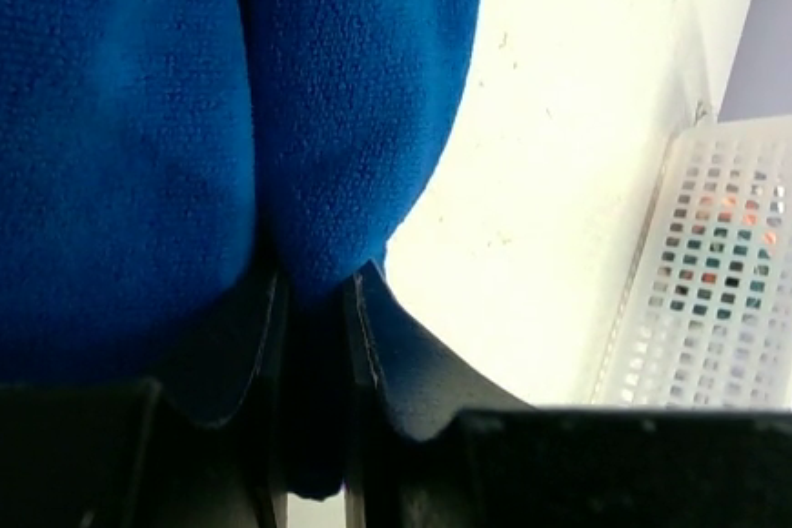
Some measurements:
Input: My fingers vs the basket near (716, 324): how far apart, left to right?
[1] 23.9 centimetres to the left [2] 23.9 centimetres to the right
Output: 2
Input: My fingers vs the blue towel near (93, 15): how far apart, left to right?
[1] 3.0 centimetres to the left [2] 3.0 centimetres to the right
Output: 1
Input: fingertips to the basket, forward component along the gripper's pointing direction only?
[1] 7.6 centimetres [2] 12.8 centimetres
Output: 2
Input: What depth would a depth sensor at the camera report for the blue towel?
[1] 17.0 centimetres [2] 9.7 centimetres [3] 5.6 centimetres
Output: 2
